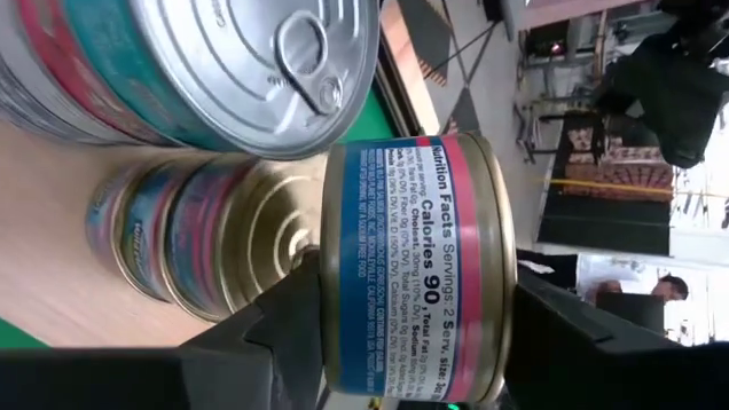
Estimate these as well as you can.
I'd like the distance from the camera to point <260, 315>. 0.070 m
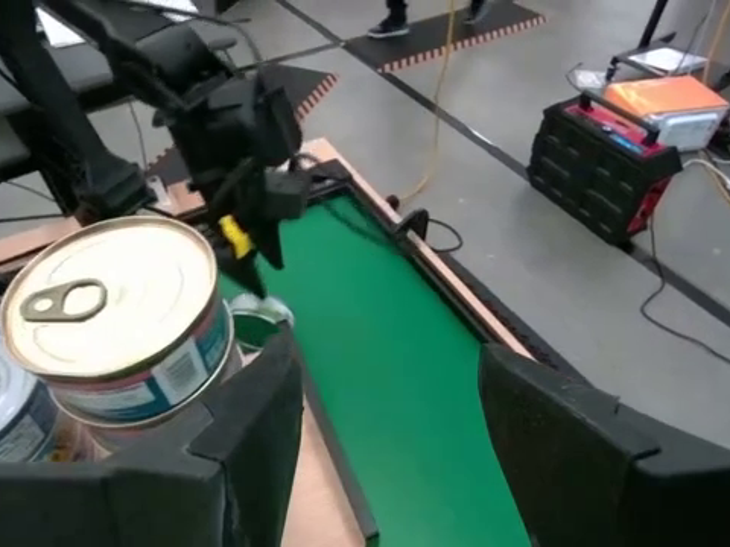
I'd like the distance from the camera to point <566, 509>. 0.072 m
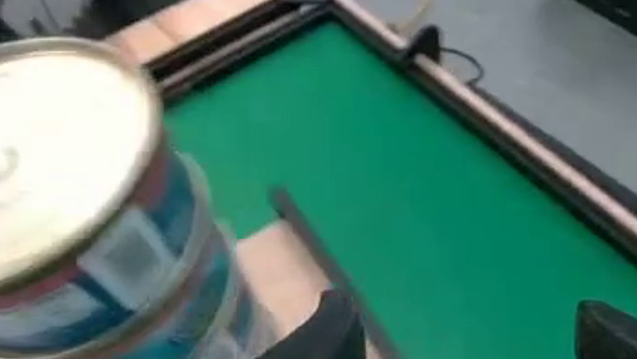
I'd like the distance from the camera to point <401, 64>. 0.741 m
